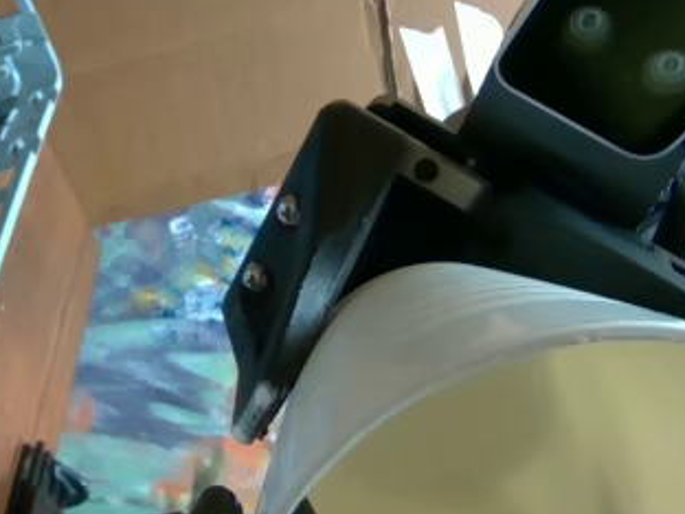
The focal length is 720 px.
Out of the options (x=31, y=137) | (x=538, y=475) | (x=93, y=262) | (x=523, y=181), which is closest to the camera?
(x=538, y=475)

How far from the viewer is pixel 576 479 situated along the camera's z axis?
0.123m

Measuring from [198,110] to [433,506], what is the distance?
2.602 feet

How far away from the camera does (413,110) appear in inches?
7.35

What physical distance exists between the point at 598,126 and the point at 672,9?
0.027 meters

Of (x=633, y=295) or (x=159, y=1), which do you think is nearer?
(x=633, y=295)

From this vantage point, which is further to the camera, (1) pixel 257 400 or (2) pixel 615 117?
(2) pixel 615 117

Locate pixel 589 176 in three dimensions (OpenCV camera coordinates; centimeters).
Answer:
(5.6, -1.9, 17.4)

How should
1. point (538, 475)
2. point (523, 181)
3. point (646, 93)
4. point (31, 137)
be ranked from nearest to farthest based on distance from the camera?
point (538, 475), point (646, 93), point (523, 181), point (31, 137)

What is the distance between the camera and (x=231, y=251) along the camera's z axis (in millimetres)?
1044

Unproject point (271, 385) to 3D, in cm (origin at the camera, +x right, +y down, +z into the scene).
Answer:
(-1.3, 2.3, 13.0)

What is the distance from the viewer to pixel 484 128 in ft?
0.586

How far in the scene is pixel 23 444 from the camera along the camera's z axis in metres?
0.616

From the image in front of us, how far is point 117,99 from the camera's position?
83.2cm

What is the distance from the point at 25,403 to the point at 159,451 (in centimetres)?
57.4

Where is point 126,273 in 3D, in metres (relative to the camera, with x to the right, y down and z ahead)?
(-0.322, 0.024, 1.029)

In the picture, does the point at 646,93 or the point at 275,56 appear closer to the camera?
the point at 646,93

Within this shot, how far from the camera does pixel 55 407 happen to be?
2.302ft

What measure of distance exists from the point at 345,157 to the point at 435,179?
0.088 ft

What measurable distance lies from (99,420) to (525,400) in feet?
3.648

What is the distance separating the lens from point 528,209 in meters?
0.169

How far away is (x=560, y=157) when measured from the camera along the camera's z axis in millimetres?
173

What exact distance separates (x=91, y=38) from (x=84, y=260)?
0.274m
